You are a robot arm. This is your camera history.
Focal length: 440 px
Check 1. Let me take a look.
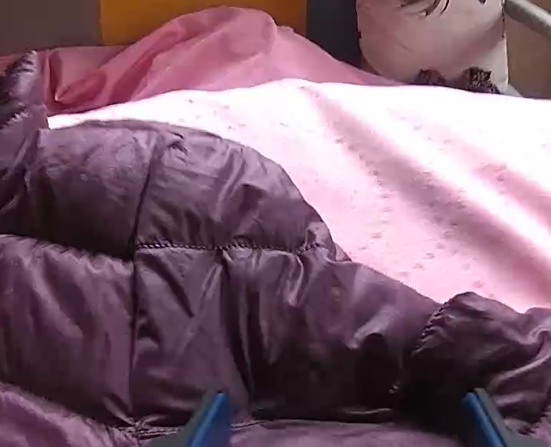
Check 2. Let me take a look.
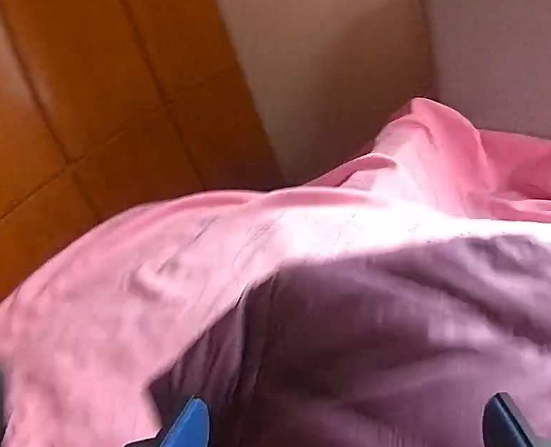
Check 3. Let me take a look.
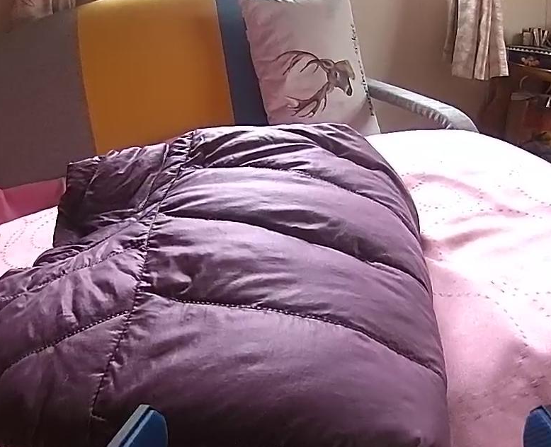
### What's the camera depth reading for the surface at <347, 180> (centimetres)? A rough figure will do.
28 cm

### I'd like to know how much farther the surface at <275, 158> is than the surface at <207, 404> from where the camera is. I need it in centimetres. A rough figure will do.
16 cm

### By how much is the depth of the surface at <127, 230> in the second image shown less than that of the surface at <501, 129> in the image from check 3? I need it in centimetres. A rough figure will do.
104 cm

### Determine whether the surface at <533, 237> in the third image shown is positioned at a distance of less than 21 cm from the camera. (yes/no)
No

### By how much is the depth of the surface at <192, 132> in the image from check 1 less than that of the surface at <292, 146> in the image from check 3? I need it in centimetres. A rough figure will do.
14 cm

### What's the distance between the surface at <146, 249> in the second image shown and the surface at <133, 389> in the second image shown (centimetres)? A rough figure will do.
31 cm

